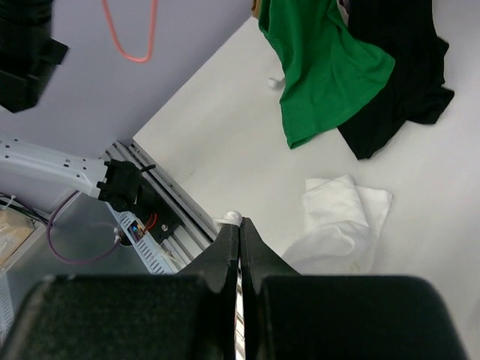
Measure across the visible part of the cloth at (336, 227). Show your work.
Physical size ~ 11.7 cm
Endpoints: (306, 218), (377, 240)
Apparent size = sqrt((377 - 306)**2 + (240 - 218)**2) = 74 px
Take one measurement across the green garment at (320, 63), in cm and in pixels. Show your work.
Physical size ~ 19.4 cm
Endpoints: (284, 72), (381, 49)
Apparent size = sqrt((381 - 284)**2 + (72 - 49)**2) = 100 px
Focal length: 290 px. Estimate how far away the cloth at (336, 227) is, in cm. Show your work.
Depth = focal length * physical size / apparent size = 290 * 11.7 / 74 = 45.9 cm
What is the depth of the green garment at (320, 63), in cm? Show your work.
Depth = focal length * physical size / apparent size = 290 * 19.4 / 100 = 56.3 cm
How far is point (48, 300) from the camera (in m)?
0.032
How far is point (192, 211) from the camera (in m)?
0.629
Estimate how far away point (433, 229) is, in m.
0.424
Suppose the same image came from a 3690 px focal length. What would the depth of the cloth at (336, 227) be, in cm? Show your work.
Depth = focal length * physical size / apparent size = 3690 * 11.7 / 74 = 583.4 cm
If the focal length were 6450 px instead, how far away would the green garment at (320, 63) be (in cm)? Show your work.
Depth = focal length * physical size / apparent size = 6450 * 19.4 / 100 = 1251.3 cm
